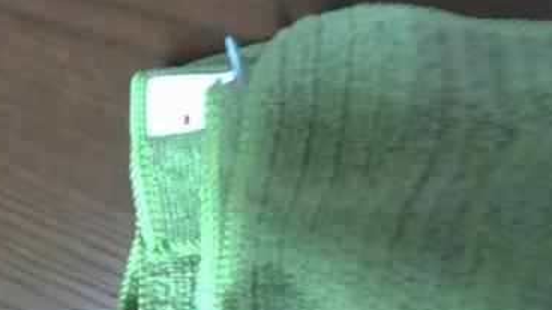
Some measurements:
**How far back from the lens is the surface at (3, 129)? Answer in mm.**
I'd say 187 mm.

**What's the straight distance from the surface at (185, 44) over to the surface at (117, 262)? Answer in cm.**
That's roughly 8.7 cm.

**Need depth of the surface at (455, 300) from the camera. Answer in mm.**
About 147 mm.

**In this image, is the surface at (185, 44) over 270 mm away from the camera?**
nope

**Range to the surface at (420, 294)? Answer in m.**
That's 0.147 m.

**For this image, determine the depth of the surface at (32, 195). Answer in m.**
Approximately 0.185 m.

